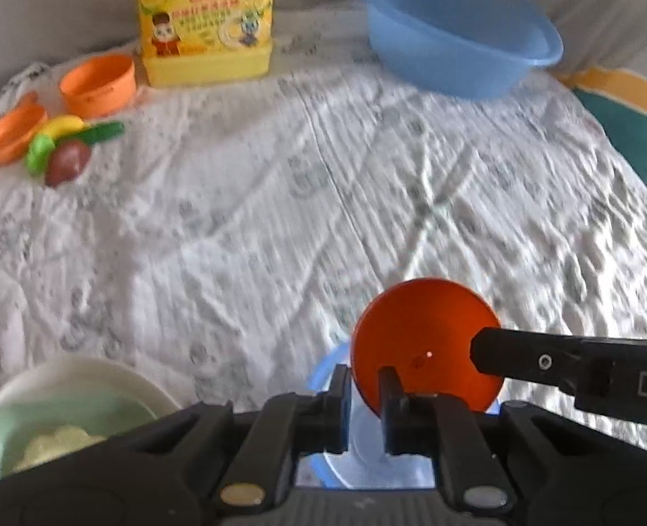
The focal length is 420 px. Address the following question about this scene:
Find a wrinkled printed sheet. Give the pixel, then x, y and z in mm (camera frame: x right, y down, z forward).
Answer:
(259,230), at (-49, -25, 311)

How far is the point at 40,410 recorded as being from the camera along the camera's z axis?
20.4 centimetres

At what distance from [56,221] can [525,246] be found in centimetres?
40.4

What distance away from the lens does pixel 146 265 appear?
0.923ft

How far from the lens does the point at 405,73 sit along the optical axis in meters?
0.45

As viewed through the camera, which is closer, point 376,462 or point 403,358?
point 403,358

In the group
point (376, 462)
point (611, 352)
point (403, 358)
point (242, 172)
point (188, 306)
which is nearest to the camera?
point (611, 352)

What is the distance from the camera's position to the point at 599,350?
8.7 cm

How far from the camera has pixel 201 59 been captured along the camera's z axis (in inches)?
15.74

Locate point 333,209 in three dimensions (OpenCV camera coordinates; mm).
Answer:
(8, -43, 331)

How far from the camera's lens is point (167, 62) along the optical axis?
39.4 centimetres

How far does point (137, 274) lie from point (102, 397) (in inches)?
3.78

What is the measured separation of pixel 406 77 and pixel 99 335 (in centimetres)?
41.6

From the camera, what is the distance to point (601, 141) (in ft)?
1.47

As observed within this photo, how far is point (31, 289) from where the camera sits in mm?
266

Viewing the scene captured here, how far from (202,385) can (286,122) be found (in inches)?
10.21

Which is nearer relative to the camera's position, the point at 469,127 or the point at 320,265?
the point at 320,265

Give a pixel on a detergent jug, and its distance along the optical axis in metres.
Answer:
[206,2], 0.347 metres

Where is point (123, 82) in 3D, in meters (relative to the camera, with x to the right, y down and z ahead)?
(-0.218, -0.192, 0.375)
